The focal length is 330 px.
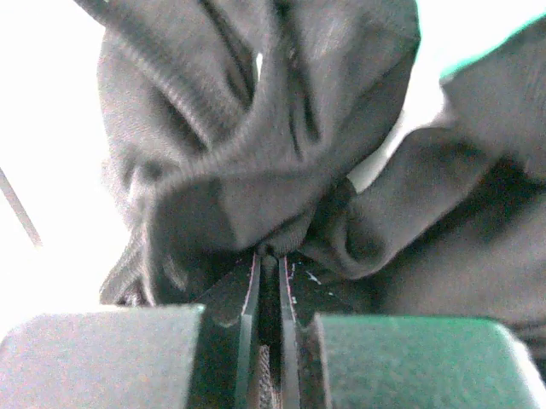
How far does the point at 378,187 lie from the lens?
5.09 inches

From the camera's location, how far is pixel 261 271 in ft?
0.35

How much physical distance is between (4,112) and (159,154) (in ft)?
0.33

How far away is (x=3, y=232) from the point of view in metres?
0.18

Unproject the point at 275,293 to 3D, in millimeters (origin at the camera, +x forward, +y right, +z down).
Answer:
(108, 0, 28)

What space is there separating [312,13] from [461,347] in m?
0.10

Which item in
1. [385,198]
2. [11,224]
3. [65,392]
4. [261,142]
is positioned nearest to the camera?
[65,392]

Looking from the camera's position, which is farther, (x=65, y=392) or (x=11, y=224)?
(x=11, y=224)

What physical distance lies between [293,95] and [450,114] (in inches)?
2.26

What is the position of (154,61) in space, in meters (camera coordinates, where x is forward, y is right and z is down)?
(0.105, -0.038, -0.047)

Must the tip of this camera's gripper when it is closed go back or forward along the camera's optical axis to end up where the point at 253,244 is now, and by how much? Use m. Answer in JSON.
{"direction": "back", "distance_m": 0.024}

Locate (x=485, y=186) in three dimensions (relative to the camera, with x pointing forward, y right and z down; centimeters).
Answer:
(12.7, 8.1, -0.9)

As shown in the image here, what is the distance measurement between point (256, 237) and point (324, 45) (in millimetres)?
68

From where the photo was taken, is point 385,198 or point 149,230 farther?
point 385,198

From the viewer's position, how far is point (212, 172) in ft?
0.35

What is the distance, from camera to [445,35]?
0.11 meters

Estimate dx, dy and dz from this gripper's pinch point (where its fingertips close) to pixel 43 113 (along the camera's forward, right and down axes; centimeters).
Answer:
(0.3, -10.5, -6.2)

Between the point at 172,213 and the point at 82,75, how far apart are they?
0.276ft

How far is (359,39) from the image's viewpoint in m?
0.10

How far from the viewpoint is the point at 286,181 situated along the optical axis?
4.54 inches

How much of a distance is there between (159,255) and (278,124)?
0.190 feet

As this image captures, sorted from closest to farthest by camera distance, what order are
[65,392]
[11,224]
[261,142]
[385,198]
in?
[65,392], [261,142], [385,198], [11,224]

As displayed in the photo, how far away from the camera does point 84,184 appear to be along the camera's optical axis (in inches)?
6.42

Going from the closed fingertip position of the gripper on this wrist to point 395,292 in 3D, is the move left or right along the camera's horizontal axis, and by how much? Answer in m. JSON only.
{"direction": "right", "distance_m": 0.055}

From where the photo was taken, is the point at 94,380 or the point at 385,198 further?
the point at 385,198

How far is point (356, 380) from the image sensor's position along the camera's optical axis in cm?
3.0

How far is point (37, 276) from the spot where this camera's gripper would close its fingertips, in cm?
14.1
